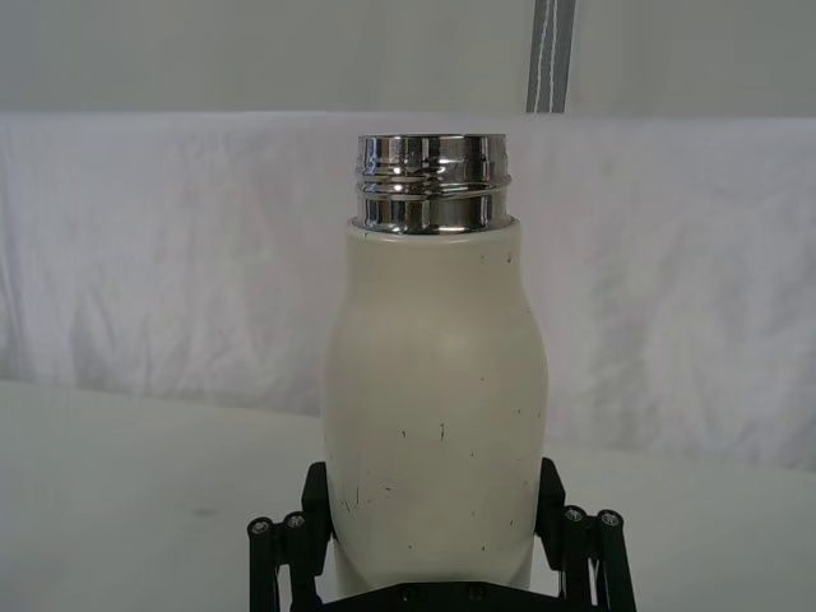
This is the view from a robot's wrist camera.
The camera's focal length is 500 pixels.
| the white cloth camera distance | 49 cm |
